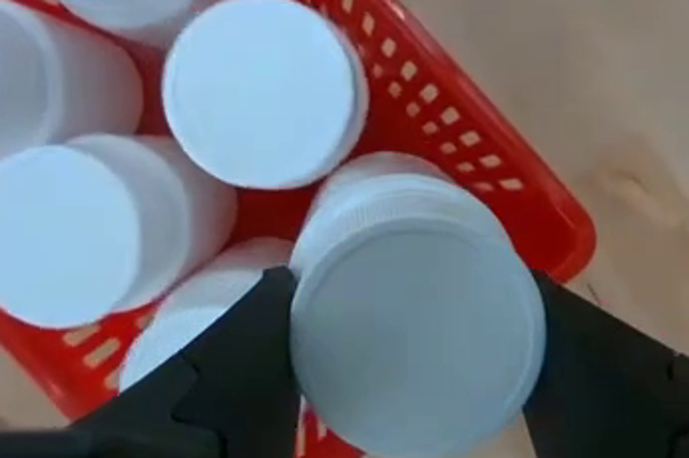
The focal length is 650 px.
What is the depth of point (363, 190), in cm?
10.5
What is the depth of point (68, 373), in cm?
13.7
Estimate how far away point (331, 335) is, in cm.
8.8
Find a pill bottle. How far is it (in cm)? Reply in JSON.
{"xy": [411, 311], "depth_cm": 8.7}
